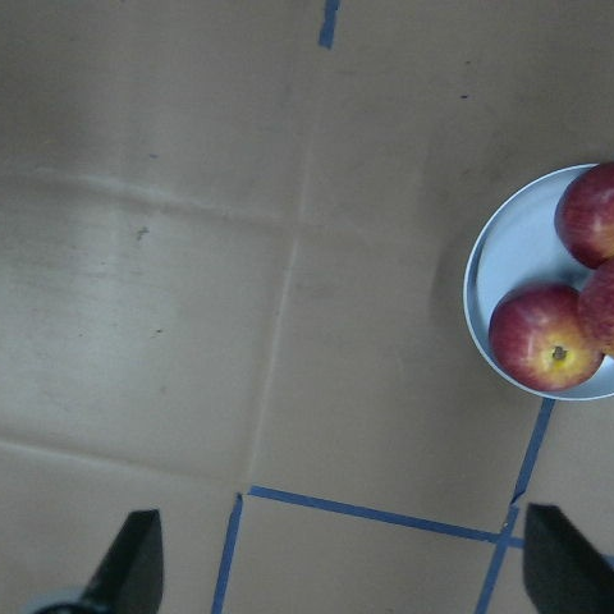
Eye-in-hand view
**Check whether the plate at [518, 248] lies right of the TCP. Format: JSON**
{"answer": true}

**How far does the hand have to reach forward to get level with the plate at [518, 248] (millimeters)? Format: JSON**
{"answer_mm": 308}

